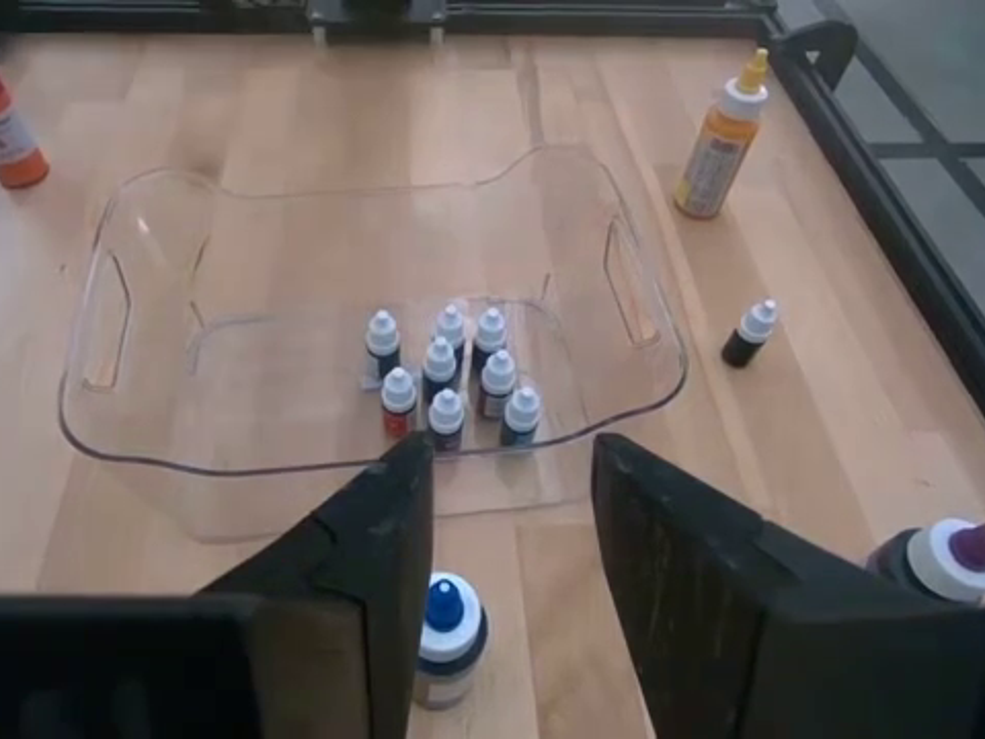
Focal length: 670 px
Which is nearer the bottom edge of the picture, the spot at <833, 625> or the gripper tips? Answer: The spot at <833, 625>.
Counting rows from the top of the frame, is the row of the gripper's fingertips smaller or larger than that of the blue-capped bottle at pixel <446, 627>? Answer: Smaller.
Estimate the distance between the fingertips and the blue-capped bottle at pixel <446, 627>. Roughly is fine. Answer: 6in.
